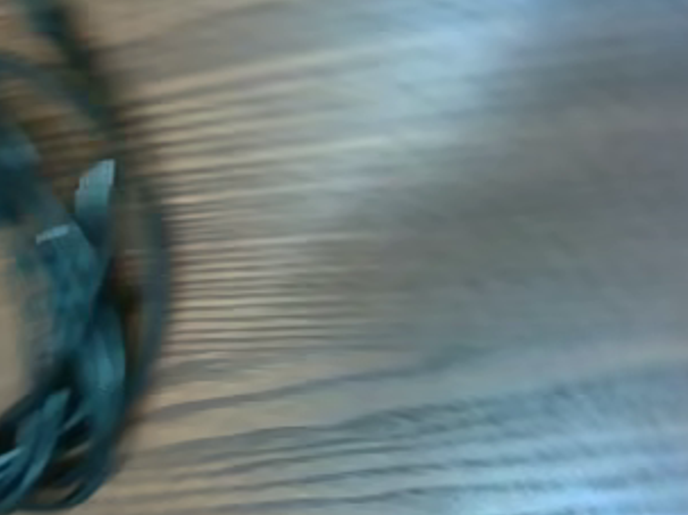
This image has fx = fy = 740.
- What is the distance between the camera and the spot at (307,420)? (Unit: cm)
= 20.8
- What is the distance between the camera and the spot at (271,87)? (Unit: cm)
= 18.8
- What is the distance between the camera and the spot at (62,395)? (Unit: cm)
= 21.8
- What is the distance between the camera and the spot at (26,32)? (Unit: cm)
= 19.9
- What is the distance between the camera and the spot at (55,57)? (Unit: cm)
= 19.9
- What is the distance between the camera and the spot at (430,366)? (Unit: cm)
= 19.6
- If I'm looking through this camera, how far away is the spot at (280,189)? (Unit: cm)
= 19.3
